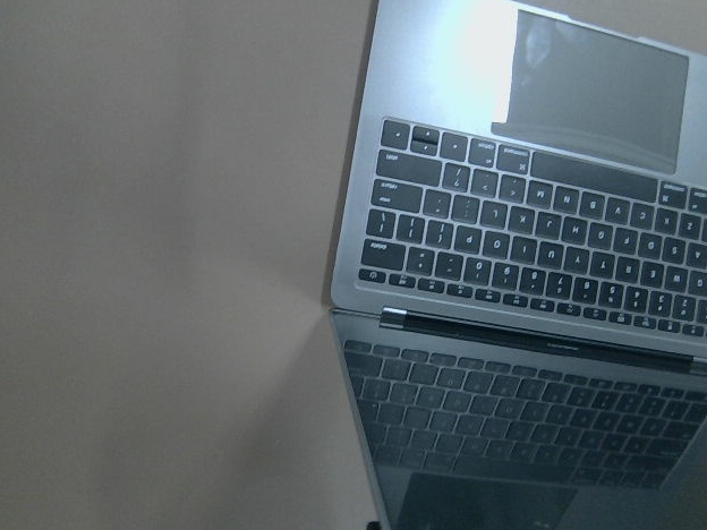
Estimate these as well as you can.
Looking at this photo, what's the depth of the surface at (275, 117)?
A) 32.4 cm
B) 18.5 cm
A
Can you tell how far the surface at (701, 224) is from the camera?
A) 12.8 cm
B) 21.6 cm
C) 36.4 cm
C
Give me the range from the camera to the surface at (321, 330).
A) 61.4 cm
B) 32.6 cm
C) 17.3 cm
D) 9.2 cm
B
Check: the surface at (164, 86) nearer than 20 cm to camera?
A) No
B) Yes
A
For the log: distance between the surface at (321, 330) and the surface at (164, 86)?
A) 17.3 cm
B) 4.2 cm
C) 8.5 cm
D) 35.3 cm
A
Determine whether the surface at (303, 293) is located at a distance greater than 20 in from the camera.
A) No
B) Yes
A
